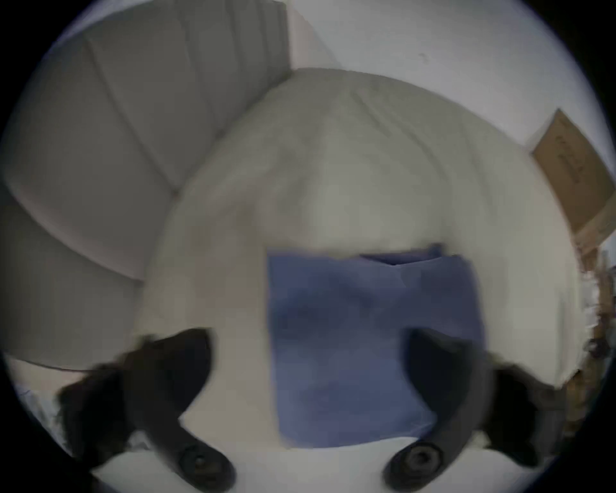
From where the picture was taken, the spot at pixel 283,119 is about 32.6cm away.
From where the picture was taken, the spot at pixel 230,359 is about 17.1cm away.
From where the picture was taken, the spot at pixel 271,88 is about 41.7cm away.
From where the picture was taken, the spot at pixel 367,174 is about 23.8cm away.
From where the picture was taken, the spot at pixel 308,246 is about 20.7cm away.
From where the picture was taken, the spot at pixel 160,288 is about 21.2cm away.
